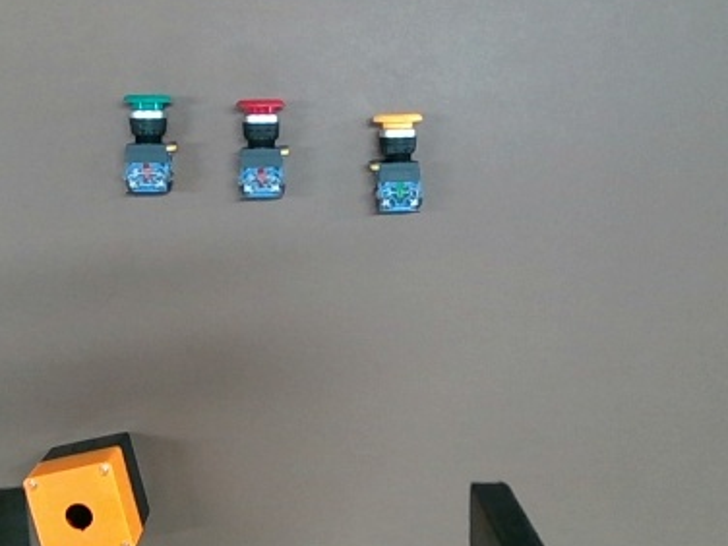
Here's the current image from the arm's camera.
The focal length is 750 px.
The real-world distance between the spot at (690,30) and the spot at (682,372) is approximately 28.4 cm.
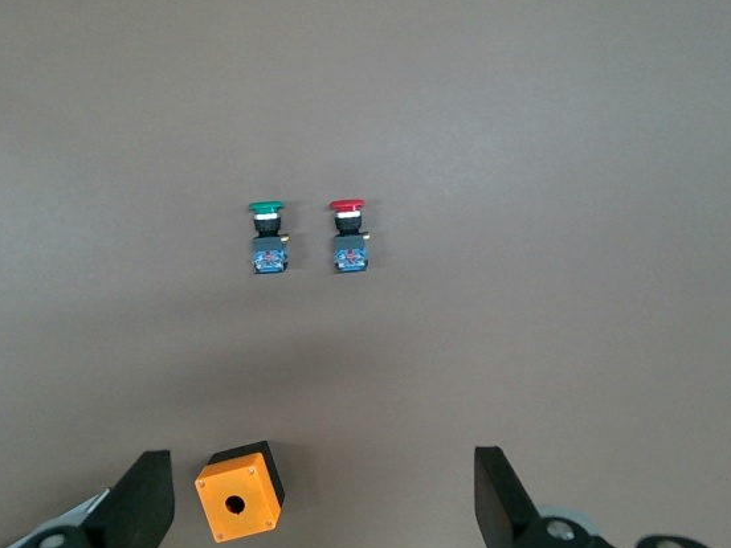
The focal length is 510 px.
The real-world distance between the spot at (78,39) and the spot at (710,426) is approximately 85.0 cm.
